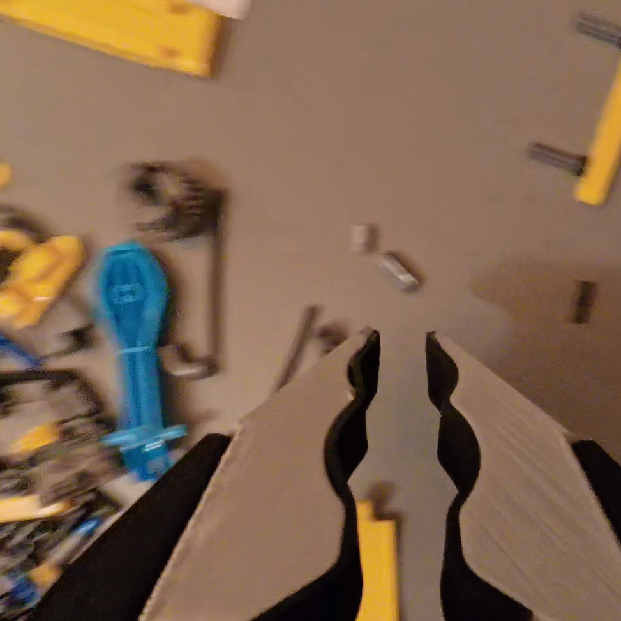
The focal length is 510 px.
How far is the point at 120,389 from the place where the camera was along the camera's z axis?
0.728 ft

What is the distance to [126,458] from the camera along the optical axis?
208 millimetres

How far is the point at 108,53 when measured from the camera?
233 millimetres

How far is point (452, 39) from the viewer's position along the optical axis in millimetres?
205

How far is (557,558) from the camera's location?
63 mm

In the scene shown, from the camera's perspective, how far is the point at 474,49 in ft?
0.666

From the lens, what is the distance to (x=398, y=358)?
7.88 inches

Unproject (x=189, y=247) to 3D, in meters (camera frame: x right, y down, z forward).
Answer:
(-0.044, -0.022, 0.222)

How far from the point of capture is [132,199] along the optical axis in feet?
0.689

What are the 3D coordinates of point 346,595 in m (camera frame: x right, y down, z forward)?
(0.005, 0.040, 0.066)

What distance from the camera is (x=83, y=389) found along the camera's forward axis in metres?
0.222

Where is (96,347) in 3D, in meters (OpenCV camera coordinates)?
(-0.082, 0.018, 0.226)

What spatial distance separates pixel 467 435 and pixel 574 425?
4.67 inches
